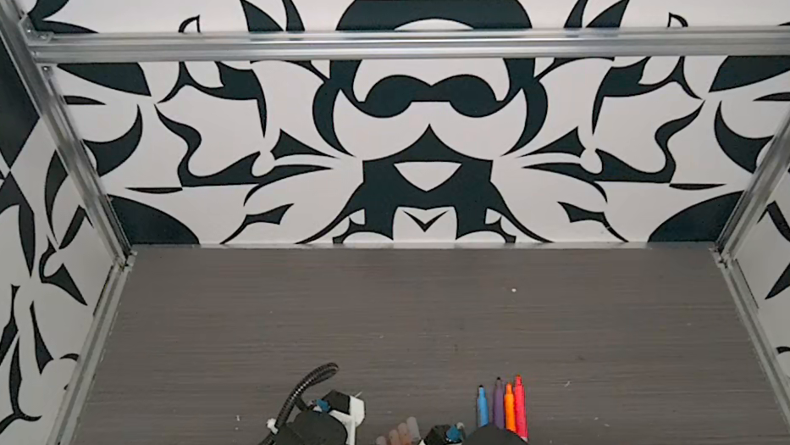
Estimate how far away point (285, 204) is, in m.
1.208
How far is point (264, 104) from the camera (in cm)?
104.9
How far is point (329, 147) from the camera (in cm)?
111.7
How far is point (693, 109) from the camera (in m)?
1.062
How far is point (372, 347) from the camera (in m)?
1.089
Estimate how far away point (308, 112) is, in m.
1.061
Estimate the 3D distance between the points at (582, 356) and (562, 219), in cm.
29.3
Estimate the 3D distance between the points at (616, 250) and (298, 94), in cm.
66.9
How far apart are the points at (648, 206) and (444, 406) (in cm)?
56.3
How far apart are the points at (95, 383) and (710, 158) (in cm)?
113.5
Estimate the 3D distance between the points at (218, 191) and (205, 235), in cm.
11.9
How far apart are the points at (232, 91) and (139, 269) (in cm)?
40.8
